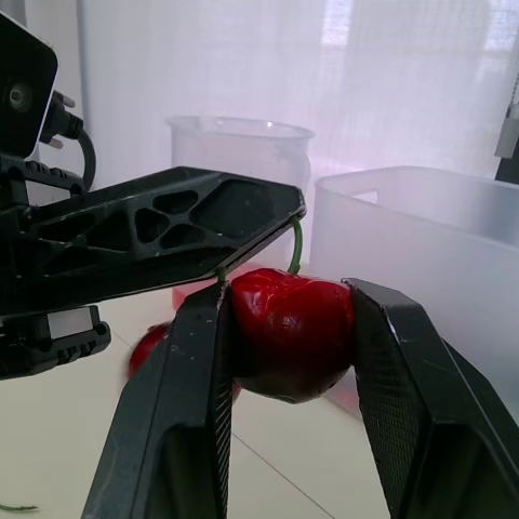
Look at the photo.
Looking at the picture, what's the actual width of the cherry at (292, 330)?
1.0 in

